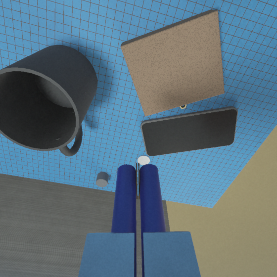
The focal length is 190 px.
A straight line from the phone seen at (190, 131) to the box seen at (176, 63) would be 11.9 centimetres long.
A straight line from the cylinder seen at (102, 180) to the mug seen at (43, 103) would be 17.0 centimetres long.
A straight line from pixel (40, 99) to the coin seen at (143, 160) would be 19.6 centimetres long.
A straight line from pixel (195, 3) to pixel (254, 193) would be 197.5 centimetres long.
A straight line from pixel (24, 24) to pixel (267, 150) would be 170.8 centimetres long.
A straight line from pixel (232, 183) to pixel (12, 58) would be 183.1 centimetres long.
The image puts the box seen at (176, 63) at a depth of 23.6 centimetres.
